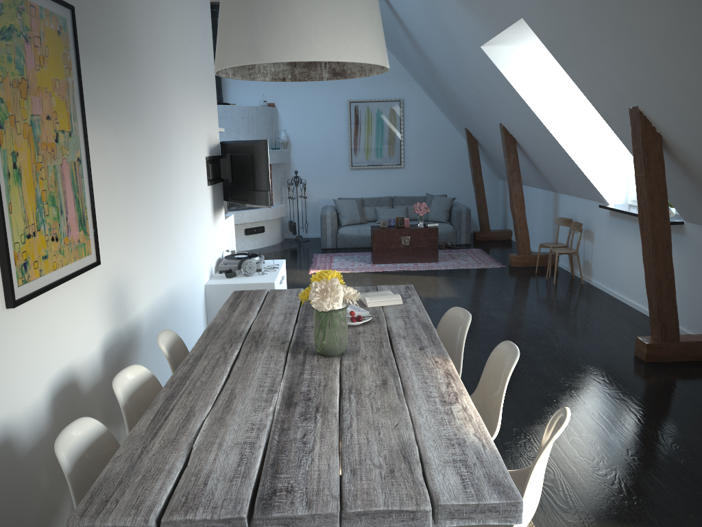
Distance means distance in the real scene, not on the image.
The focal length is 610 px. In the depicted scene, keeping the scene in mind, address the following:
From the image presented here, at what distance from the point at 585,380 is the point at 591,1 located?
2.47 m

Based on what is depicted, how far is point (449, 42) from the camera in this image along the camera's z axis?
6.97m

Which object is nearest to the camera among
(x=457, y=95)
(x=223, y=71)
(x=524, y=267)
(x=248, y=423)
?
(x=248, y=423)

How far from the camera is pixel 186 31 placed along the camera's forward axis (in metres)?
4.91

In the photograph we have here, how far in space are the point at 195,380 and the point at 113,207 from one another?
1310mm

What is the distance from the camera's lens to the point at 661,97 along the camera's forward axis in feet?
12.6

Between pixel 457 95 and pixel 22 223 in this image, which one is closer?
pixel 22 223

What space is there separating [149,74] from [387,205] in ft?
22.1

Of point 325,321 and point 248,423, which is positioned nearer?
point 248,423

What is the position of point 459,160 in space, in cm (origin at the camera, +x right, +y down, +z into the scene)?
(194, -184, 1087)

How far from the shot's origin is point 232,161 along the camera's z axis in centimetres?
606

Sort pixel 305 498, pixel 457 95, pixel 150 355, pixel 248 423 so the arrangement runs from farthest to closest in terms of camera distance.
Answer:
pixel 457 95, pixel 150 355, pixel 248 423, pixel 305 498

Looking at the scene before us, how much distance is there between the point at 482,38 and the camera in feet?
19.3

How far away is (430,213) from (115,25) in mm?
7271

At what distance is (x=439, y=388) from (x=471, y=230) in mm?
9159

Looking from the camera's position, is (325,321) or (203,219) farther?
(203,219)

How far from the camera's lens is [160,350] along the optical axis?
394cm

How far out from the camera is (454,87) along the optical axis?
27.7ft

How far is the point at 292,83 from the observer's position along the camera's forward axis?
1057 centimetres

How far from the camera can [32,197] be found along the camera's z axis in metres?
2.33

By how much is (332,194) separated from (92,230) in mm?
8196

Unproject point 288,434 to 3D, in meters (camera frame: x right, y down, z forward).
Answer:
(-0.20, 0.53, 1.90)

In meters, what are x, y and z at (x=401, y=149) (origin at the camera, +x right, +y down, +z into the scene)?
(0.89, -2.01, 10.79)
